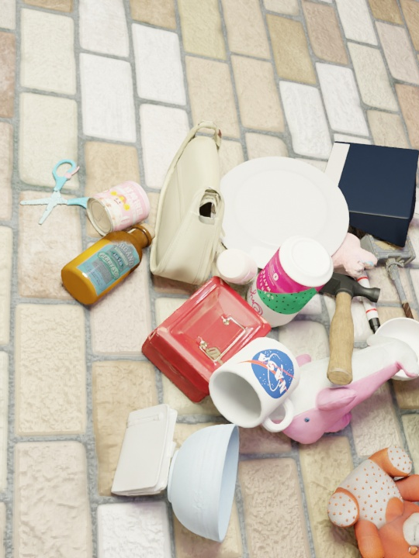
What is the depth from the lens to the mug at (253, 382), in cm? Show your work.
Edges: (219, 412), (292, 354)
Actual span across the line of sight: about 12.8 cm
Apparent span = sqrt((292 - 219)^2 + (412 - 354)^2) = 93 px
Focal length: about 710 px
Depth = focal length * actual span / apparent span = 710 * 12.8 / 93 = 97.7 cm
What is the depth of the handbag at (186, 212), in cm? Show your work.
Edges: (207, 121), (181, 281)
Actual span across the line of sight: about 25.6 cm
Apparent span = sqrt((207 - 181)^2 + (281 - 121)^2) = 162 px
Depth = focal length * actual span / apparent span = 710 * 25.6 / 162 = 112.2 cm
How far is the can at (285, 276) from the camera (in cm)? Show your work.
Edges: (321, 245), (258, 312)
Actual span across the line of sight: about 14.4 cm
Apparent span = sqrt((321 - 258)^2 + (312 - 245)^2) = 92 px
Depth = focal length * actual span / apparent span = 710 * 14.4 / 92 = 111.1 cm
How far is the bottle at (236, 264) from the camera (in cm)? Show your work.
Edges: (215, 266), (257, 266)
Actual span across the line of sight: about 6.6 cm
Apparent span = 257 - 215 = 42 px
Depth = focal length * actual span / apparent span = 710 * 6.6 / 42 = 111.6 cm
